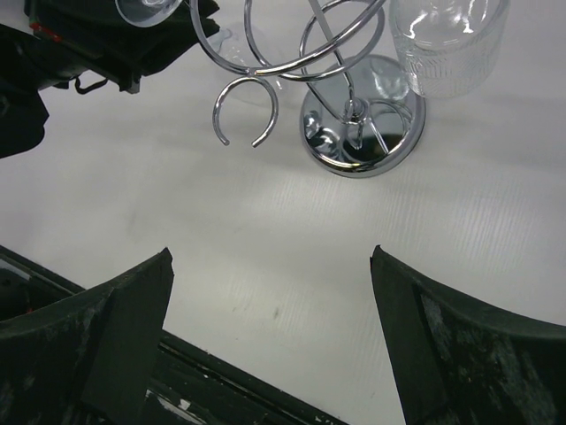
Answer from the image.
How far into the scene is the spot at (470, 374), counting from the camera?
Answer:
Roughly 6.9 cm from the viewpoint.
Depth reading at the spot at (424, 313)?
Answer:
Maybe 9.2 cm.
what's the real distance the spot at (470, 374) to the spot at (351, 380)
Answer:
That's roughly 36.1 cm.
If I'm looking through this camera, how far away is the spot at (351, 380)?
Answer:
39.3 cm.
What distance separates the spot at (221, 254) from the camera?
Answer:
Approximately 48.0 cm.
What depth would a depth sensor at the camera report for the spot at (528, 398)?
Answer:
About 5.7 cm from the camera.
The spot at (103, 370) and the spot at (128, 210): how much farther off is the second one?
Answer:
Close to 46.7 cm.
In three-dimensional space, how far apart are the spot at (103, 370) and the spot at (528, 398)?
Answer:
They're about 9.6 cm apart.
